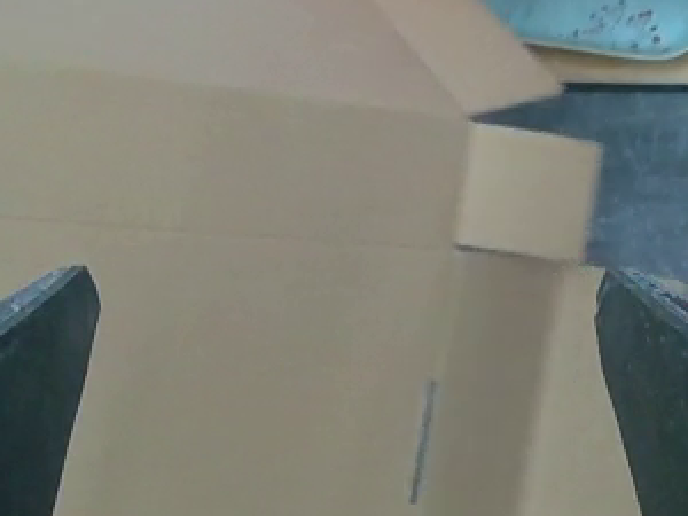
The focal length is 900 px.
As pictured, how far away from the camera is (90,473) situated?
34.6 cm

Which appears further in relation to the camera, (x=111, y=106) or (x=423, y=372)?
(x=423, y=372)

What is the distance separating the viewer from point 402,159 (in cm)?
37.5

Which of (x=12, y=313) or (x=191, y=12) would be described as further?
(x=191, y=12)

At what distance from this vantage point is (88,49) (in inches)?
12.95

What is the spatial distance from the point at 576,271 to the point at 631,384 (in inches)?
11.80

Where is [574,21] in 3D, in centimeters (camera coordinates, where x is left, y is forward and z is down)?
(-16.8, 63.7, -17.2)

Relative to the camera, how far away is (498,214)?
395 millimetres

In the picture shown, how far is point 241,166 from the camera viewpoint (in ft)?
1.151

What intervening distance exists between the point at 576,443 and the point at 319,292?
0.163 m

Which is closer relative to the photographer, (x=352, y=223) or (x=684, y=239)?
(x=352, y=223)

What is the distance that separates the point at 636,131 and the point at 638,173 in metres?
0.034

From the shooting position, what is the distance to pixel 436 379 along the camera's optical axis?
1.338ft

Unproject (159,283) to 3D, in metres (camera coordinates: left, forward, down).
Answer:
(0.070, 0.346, 0.009)

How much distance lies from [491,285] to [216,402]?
0.435 ft

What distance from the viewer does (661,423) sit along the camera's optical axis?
0.121 m

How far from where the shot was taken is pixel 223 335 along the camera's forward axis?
36.1cm

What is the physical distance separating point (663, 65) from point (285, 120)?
356 mm

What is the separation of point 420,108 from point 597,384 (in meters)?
0.165

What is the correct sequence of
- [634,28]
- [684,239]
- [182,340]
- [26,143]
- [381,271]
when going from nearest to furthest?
1. [26,143]
2. [182,340]
3. [381,271]
4. [684,239]
5. [634,28]

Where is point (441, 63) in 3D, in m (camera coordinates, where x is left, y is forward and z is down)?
(-0.046, 0.412, -0.091)

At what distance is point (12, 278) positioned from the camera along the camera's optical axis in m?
0.323

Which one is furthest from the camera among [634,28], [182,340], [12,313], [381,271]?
[634,28]
